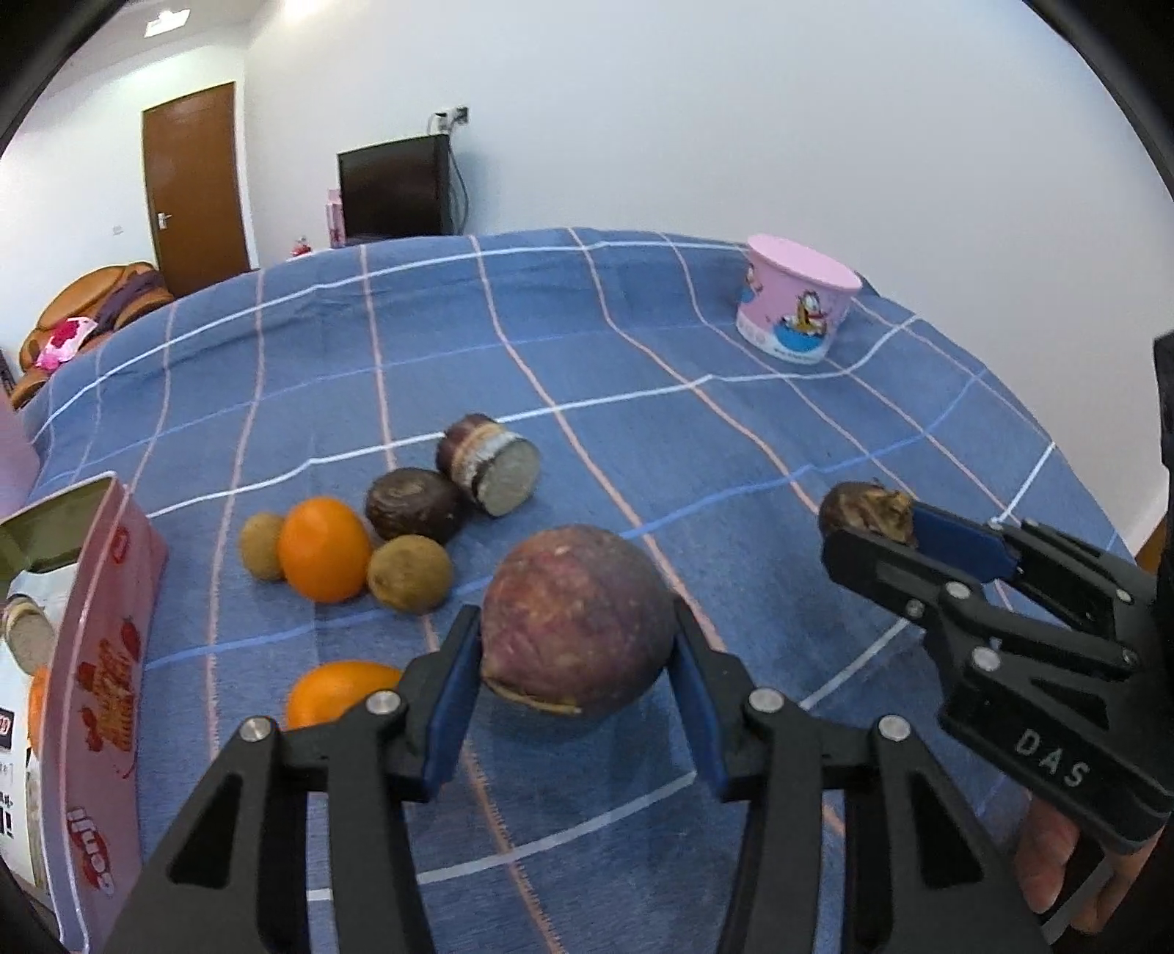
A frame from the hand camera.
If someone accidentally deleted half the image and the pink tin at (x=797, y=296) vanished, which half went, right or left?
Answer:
right
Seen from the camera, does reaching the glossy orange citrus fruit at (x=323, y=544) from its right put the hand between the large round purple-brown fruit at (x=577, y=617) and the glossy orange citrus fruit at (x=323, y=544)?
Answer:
yes
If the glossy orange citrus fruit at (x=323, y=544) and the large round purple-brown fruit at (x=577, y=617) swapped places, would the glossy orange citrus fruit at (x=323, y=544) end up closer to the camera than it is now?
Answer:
yes
